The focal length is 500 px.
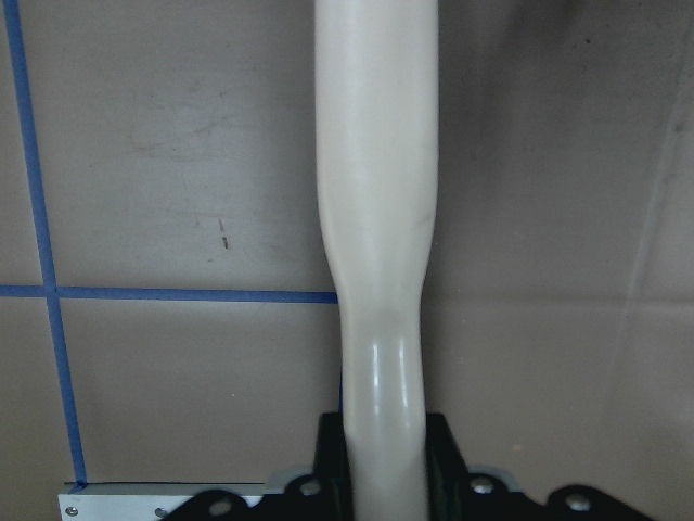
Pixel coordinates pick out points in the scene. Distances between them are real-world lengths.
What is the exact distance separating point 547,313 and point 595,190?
109mm

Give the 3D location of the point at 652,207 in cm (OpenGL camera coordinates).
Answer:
(24.4, 4.4, -40.5)

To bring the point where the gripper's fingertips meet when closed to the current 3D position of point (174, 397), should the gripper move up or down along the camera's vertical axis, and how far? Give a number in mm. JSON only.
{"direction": "down", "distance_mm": 60}

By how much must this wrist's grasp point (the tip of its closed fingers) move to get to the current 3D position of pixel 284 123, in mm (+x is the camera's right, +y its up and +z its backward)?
(-60, 160, -211)

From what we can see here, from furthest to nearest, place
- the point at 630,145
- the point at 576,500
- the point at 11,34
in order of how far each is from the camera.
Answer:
the point at 630,145, the point at 11,34, the point at 576,500

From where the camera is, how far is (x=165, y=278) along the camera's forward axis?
1.325ft

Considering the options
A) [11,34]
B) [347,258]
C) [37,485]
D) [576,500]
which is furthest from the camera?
[37,485]

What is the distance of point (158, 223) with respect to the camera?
39.0cm

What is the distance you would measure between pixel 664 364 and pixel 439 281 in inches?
8.86

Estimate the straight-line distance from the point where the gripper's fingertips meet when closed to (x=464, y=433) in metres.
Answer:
0.336

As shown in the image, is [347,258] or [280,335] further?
[280,335]

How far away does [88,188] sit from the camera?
378 millimetres

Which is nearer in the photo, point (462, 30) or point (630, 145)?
point (462, 30)

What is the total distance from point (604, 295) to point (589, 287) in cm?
1.7

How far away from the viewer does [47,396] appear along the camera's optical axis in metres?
0.433

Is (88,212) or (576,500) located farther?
(88,212)

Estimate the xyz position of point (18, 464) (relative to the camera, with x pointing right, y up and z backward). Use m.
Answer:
(-0.300, -0.182, -0.453)

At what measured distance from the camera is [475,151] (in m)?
0.384

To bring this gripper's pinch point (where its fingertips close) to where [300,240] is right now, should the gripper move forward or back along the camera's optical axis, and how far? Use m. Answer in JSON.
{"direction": "forward", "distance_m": 0.240}

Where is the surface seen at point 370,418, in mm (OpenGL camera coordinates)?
(6, -43, -138)

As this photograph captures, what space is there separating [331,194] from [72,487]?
463 millimetres

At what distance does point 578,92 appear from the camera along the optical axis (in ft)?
1.228

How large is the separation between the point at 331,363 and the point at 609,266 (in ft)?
0.815

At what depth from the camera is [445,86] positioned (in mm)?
368

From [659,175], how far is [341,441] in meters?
0.378

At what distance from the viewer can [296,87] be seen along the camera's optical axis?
1.192 ft

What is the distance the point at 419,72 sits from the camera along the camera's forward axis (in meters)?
0.149
